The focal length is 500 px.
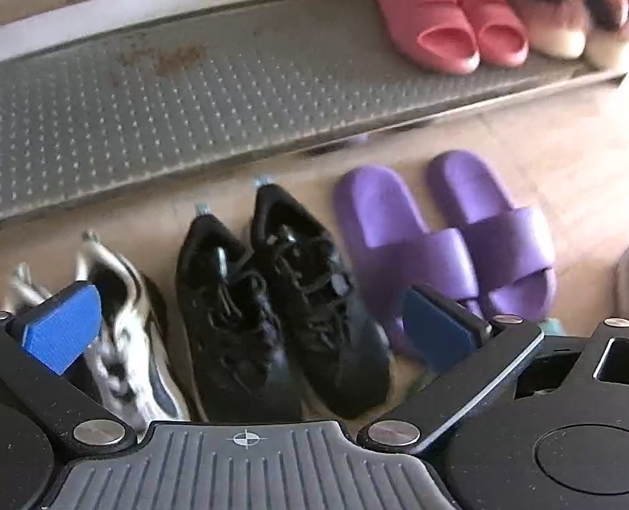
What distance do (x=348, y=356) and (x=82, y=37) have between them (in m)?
0.567

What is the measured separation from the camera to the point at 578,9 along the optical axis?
625mm

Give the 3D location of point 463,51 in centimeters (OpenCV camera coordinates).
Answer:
(21.2, -26.9, 62.4)

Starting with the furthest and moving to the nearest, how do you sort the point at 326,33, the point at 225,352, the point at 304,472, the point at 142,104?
the point at 326,33, the point at 142,104, the point at 225,352, the point at 304,472

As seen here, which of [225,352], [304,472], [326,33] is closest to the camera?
[304,472]

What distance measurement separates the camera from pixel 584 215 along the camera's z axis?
0.610 metres

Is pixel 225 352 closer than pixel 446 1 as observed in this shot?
Yes

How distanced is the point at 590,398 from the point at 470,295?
42.8 centimetres

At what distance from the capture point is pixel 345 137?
0.577 m

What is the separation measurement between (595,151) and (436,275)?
409mm

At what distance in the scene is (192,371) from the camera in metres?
0.429

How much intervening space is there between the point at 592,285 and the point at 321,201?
0.361 m

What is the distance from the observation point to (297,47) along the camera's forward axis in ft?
2.099

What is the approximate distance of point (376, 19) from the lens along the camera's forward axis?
2.262 feet

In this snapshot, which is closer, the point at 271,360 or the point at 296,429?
the point at 296,429

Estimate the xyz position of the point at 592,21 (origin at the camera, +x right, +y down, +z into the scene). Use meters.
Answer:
(0.455, -0.341, 0.638)

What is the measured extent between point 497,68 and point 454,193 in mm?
234

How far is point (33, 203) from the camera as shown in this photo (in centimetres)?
48.4

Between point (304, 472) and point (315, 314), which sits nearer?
point (304, 472)

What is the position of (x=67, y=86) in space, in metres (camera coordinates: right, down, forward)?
(-0.322, -0.215, 0.569)

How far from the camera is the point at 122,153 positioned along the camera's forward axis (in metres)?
0.528

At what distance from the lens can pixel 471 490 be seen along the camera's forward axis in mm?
57

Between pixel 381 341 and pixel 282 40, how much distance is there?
430 millimetres
